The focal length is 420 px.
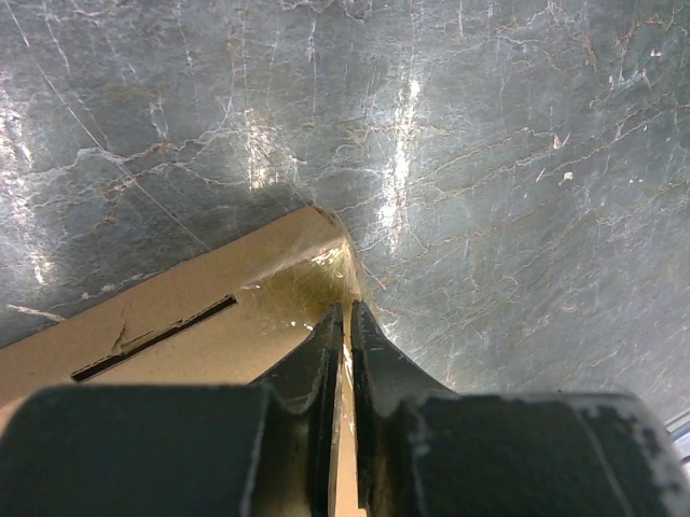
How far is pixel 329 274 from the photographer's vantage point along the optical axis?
143 millimetres

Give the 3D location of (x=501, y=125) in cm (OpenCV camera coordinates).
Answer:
(6.9, -6.2, 19.4)

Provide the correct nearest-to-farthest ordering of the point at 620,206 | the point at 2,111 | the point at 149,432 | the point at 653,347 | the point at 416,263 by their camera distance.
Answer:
1. the point at 149,432
2. the point at 2,111
3. the point at 416,263
4. the point at 620,206
5. the point at 653,347

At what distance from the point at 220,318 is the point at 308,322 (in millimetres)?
30

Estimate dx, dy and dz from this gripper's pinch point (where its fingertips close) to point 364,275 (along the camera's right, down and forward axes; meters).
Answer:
(0.008, -0.012, 0.045)

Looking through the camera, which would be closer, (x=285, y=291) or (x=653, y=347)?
(x=285, y=291)

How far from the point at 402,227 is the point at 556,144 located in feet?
0.317

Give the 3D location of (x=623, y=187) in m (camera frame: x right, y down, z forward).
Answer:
(0.170, -0.045, 0.262)

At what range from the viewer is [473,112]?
0.601 feet

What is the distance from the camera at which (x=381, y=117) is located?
0.164 meters

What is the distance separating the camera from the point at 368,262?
192mm

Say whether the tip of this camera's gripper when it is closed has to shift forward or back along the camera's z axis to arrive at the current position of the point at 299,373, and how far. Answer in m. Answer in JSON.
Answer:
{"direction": "back", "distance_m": 0.062}

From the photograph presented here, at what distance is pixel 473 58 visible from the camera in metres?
0.171

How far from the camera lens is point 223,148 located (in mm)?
141

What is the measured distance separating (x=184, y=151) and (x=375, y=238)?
0.285 feet

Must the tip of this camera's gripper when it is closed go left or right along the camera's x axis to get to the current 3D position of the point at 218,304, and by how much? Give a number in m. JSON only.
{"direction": "left", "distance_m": 0.039}

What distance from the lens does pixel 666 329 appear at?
0.401 metres

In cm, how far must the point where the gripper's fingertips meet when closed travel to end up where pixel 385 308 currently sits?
6.4

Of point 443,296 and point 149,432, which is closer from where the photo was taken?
point 149,432

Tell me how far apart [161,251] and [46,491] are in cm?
12.7

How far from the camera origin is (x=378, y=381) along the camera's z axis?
0.267 feet

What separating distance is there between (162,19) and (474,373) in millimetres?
250

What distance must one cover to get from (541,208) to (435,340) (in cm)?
9.5

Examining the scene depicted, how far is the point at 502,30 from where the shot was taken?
0.172m

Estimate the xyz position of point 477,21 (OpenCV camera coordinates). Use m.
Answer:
(0.049, -0.094, 0.164)

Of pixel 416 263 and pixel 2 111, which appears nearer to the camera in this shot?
pixel 2 111

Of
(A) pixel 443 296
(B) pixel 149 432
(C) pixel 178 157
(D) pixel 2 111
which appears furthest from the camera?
(A) pixel 443 296
